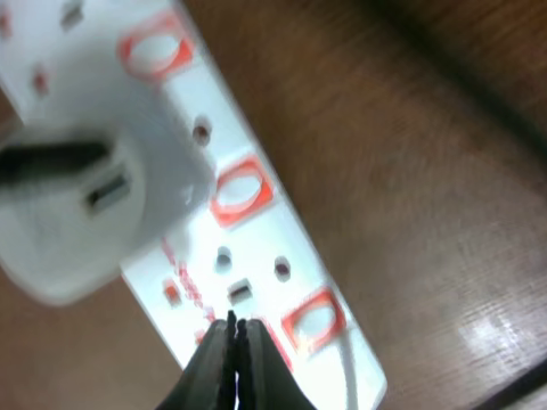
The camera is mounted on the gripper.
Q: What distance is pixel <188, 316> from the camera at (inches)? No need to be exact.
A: 5 in
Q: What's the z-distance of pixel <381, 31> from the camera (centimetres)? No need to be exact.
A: 14 cm
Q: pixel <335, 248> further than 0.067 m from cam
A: yep
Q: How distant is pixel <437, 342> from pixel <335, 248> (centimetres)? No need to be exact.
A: 6 cm
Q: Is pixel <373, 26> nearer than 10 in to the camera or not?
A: yep
